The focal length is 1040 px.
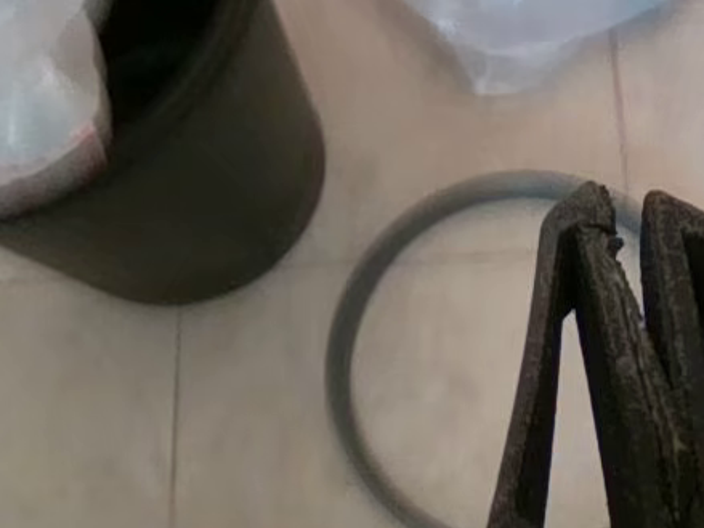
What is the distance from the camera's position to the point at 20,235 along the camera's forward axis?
1.589ft

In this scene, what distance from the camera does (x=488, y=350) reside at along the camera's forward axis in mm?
645

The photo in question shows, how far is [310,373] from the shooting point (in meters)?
0.66

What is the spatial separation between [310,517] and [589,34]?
0.35 metres

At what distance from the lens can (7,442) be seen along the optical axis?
2.253 ft

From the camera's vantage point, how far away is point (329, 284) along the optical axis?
67.2 cm

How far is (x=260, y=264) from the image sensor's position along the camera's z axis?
0.66 metres

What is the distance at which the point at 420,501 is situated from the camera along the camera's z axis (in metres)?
0.63

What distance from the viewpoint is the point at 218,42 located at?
1.495ft

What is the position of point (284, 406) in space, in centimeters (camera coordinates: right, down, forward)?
(-3.9, 8.9, 66.0)

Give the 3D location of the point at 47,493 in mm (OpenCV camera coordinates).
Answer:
(-183, 141, 674)

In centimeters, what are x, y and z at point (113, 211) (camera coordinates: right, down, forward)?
(-10.4, -2.4, 48.7)

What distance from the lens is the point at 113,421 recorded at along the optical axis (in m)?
0.68
